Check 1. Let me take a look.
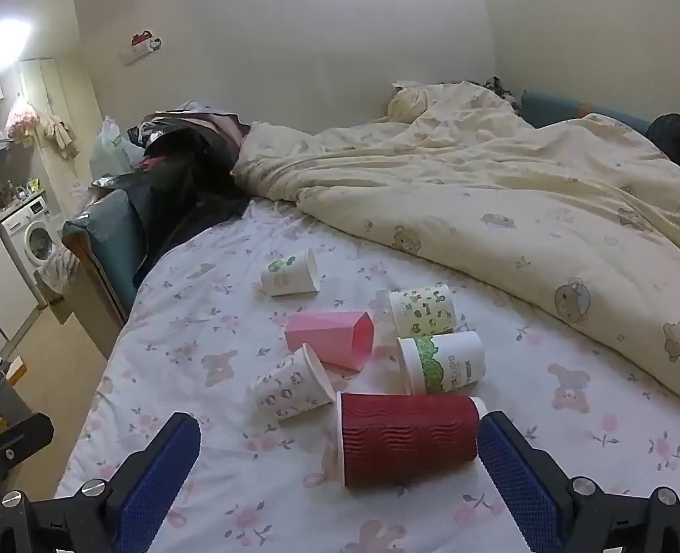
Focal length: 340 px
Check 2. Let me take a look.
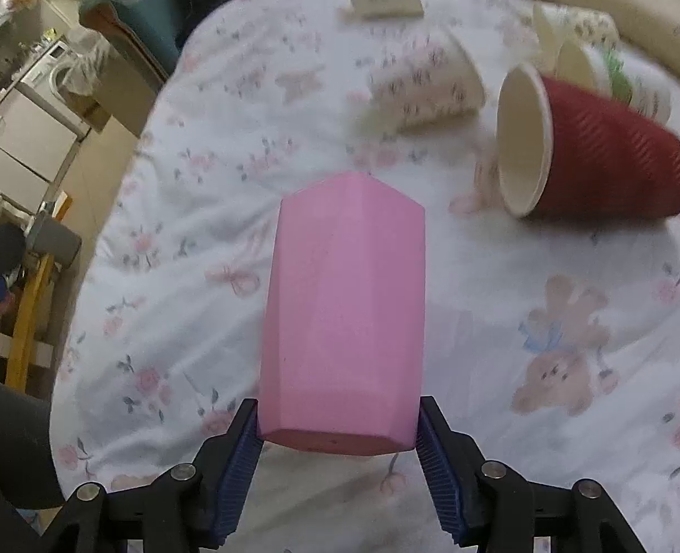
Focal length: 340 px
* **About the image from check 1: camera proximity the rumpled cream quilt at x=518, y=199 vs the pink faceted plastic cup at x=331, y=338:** the pink faceted plastic cup
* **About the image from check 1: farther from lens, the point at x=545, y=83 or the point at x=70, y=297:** the point at x=545, y=83
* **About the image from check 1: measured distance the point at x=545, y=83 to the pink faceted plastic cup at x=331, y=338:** 57.5 inches
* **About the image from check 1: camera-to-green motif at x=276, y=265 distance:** 20.7 inches
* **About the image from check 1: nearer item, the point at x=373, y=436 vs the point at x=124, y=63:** the point at x=373, y=436
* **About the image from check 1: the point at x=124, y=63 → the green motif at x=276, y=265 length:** 64.2 inches
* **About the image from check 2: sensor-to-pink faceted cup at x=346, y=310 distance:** 4.0 inches
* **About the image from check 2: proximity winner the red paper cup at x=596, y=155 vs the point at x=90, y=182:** the red paper cup at x=596, y=155
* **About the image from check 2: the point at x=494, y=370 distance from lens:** 5.9 inches
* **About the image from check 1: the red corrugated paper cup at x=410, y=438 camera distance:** 9.4 inches
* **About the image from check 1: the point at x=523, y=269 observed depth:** 15.3 inches
